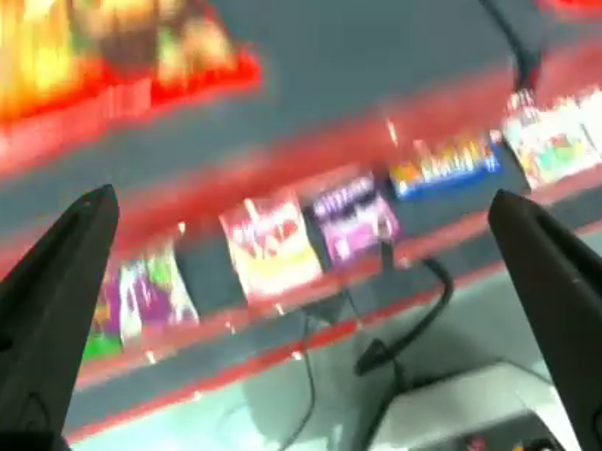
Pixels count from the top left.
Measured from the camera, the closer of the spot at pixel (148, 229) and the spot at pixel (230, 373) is the spot at pixel (148, 229).
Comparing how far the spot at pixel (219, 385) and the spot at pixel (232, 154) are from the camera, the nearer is the spot at pixel (232, 154).
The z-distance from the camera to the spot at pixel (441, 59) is 29.8 cm.
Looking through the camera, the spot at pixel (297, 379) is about 107.7 cm away.
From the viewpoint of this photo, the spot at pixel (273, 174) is 27.7 cm away.
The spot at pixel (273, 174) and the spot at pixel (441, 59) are 12.5 cm apart.
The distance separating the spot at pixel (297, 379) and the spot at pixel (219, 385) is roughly 18.5 cm.
